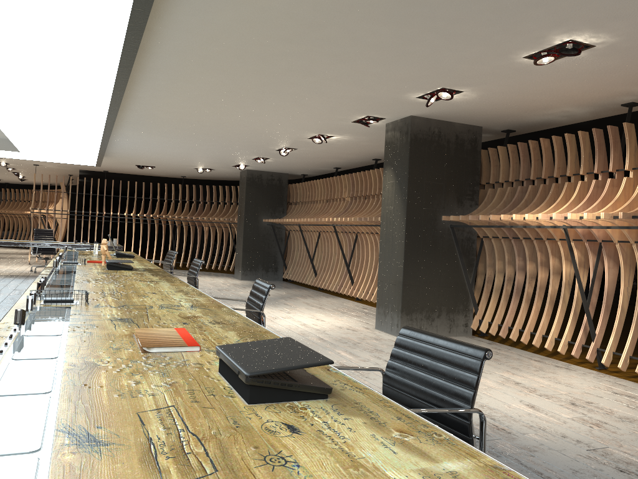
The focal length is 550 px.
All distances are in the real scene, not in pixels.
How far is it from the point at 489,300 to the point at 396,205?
600cm

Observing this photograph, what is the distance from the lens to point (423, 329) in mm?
7016

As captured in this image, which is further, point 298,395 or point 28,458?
point 298,395

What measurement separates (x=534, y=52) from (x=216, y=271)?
13.2 metres

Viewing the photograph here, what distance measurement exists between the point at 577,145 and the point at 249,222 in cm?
781

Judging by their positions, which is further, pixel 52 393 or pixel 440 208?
pixel 440 208

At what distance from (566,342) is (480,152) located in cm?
268

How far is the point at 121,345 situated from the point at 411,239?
204 inches

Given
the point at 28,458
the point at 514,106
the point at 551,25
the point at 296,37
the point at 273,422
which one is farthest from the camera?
the point at 514,106

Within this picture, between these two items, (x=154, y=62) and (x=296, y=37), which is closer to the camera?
(x=296, y=37)

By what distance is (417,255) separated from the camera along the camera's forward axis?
697 cm

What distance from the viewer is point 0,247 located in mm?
23024

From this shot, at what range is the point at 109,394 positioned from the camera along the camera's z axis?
1.50 metres

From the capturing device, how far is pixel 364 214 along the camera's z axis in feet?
33.4

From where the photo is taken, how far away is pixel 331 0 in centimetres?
368

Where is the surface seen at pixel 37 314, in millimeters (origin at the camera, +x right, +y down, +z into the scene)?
(-1371, 411, 2686)

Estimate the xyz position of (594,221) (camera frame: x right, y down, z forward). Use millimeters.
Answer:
(2672, -86, 5367)

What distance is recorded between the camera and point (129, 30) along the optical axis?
3752 mm

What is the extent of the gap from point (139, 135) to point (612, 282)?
757 cm

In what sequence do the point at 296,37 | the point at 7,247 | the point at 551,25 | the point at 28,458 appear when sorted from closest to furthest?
the point at 28,458 → the point at 551,25 → the point at 296,37 → the point at 7,247

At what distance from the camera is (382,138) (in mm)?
8577

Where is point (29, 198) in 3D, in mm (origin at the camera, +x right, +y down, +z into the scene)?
(-12231, -1350, 23347)

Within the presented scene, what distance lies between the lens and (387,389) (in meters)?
2.22
